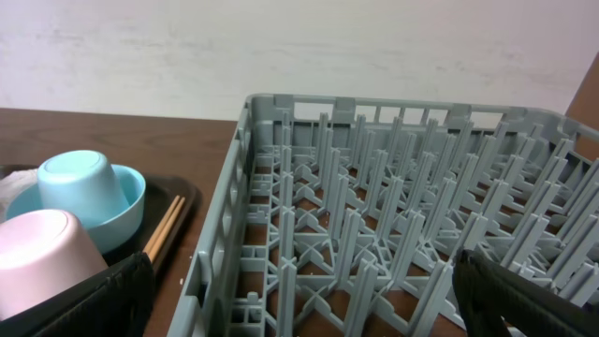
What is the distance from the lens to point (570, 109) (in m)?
0.573

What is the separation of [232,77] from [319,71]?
0.162 meters

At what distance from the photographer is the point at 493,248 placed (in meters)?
0.324

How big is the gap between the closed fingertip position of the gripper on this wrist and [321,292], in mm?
180

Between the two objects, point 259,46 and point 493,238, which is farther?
point 259,46

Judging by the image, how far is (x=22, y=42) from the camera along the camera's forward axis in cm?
54.0

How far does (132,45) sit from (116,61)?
46 mm

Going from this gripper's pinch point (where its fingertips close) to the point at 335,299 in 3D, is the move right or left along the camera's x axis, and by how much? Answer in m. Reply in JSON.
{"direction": "right", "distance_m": 0.034}

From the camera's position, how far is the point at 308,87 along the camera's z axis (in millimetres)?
572

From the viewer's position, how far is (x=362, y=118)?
449mm

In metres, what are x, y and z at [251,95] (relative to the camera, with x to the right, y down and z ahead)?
(-0.066, -0.103, 0.439)

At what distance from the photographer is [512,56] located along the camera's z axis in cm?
53.5

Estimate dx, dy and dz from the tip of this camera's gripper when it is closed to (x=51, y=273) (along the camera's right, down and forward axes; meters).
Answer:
(-0.162, 0.036, 0.104)

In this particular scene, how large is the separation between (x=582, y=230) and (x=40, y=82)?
838 mm

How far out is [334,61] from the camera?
0.548 metres

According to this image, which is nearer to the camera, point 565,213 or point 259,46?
point 565,213

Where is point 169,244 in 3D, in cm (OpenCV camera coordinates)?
(-12.9, 7.9, 30.9)

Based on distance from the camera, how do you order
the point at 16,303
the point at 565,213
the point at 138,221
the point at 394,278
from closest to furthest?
the point at 16,303 → the point at 394,278 → the point at 138,221 → the point at 565,213

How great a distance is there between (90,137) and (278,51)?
1.166 feet

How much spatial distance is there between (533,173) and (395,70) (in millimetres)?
276

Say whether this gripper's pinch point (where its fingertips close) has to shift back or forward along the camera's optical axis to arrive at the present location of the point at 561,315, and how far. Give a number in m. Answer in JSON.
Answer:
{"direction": "back", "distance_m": 0.035}

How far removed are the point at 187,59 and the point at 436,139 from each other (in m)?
0.447

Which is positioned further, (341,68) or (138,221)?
(341,68)

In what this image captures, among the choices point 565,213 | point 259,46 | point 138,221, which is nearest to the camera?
point 138,221

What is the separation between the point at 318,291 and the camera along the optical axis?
10.15 inches

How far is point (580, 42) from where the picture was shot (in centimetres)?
52.1

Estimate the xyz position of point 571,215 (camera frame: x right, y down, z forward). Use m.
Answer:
(0.313, 0.055, 0.343)
